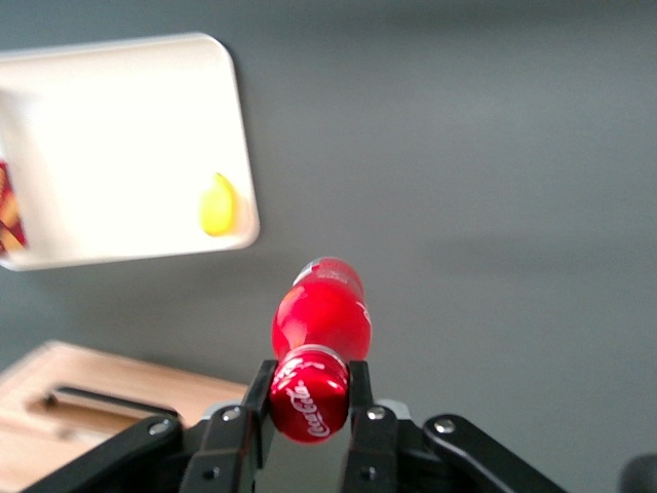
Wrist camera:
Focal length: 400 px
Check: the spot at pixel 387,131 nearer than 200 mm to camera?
no
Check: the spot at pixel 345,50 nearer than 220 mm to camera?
no
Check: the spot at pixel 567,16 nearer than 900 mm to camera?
yes
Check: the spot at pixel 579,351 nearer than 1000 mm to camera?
yes
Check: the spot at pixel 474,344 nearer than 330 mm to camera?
no
